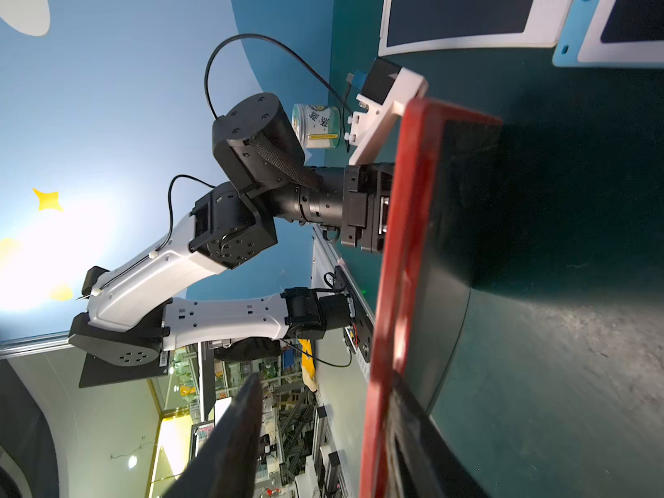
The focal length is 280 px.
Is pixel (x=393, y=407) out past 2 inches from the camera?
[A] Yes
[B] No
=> A
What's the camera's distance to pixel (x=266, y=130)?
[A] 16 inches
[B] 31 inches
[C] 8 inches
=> C
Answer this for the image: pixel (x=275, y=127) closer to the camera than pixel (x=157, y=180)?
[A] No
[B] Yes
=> B
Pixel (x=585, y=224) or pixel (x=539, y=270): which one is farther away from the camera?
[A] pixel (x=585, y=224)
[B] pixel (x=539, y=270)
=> B
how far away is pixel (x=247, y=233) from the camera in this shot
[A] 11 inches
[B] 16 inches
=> A
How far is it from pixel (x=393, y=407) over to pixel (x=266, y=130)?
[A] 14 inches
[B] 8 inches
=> B
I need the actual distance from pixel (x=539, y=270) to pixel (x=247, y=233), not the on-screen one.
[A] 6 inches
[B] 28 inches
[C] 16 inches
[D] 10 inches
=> D
